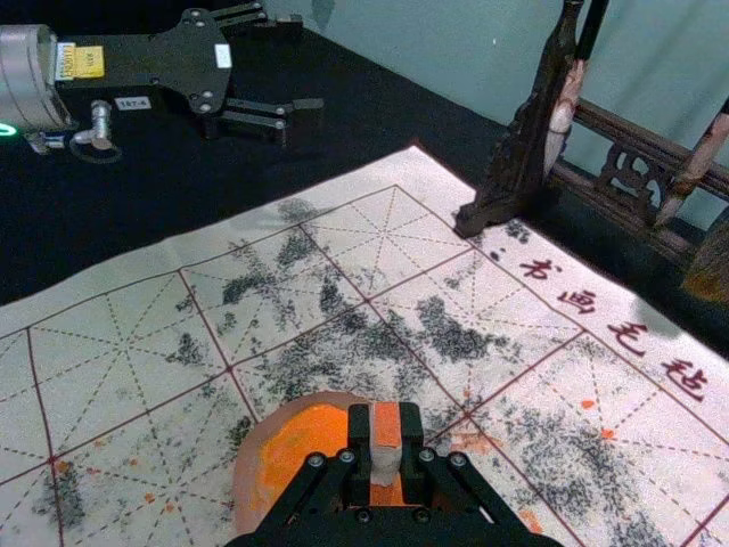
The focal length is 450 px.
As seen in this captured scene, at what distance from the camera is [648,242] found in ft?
0.86

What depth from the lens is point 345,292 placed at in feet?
1.01

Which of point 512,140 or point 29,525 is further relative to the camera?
point 512,140

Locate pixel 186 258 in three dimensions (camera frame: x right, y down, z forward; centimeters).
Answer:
(-13.1, -1.2, 33.5)

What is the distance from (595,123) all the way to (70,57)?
30.6 centimetres

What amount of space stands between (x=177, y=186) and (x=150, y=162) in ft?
0.17

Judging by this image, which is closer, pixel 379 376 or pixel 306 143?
pixel 379 376

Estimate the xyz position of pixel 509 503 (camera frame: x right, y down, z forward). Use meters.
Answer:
(0.070, 0.109, 0.211)

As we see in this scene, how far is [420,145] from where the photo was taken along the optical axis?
0.44 m

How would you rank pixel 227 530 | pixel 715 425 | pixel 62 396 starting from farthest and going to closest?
1. pixel 62 396
2. pixel 715 425
3. pixel 227 530

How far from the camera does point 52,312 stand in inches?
11.75

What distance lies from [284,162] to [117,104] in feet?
0.60

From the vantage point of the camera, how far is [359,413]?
0.16 meters

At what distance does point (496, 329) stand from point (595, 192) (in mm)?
109

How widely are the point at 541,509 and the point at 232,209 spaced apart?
0.999 ft

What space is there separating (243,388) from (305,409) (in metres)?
0.05

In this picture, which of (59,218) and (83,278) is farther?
(59,218)

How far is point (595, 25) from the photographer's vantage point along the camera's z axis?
0.774 ft

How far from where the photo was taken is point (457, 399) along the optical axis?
0.822ft

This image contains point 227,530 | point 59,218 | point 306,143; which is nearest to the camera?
point 227,530

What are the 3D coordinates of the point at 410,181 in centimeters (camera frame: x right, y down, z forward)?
(4.4, -8.2, 40.0)

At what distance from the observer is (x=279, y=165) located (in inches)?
16.65

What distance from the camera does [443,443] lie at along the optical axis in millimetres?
233
